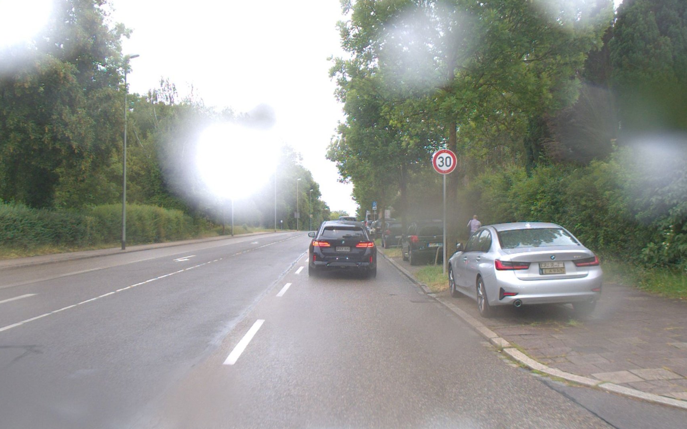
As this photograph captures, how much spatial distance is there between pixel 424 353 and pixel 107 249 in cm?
3030

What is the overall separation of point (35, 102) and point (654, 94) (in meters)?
27.9

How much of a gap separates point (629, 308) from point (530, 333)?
2.62 meters

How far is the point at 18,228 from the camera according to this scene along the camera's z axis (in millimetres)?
27017

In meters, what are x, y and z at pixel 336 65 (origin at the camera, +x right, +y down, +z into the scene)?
(-0.18, -3.84, 17.45)

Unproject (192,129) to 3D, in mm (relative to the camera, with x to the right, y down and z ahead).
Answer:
(-12602, -6796, 54102)

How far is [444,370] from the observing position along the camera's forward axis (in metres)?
6.93

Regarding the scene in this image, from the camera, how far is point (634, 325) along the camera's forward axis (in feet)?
29.9

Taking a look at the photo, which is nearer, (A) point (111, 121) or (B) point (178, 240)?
(A) point (111, 121)

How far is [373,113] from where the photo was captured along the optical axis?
30.4 m

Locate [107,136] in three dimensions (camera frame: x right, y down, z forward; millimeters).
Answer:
(-11174, -3498, 30682)

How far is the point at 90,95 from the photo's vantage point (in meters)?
34.6

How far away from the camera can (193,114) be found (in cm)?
5572

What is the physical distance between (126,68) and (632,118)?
25.4 metres

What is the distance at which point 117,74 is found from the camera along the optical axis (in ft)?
111

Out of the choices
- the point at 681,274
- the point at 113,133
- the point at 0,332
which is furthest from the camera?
the point at 113,133

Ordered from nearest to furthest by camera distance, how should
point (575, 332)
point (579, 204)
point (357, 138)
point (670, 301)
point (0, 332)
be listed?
point (0, 332), point (575, 332), point (670, 301), point (579, 204), point (357, 138)

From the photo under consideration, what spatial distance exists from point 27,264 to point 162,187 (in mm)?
34443

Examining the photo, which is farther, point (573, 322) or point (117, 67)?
point (117, 67)

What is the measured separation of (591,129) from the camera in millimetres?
19453

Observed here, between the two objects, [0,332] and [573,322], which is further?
[573,322]

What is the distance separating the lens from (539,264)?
9496mm

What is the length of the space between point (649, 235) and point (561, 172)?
744 centimetres
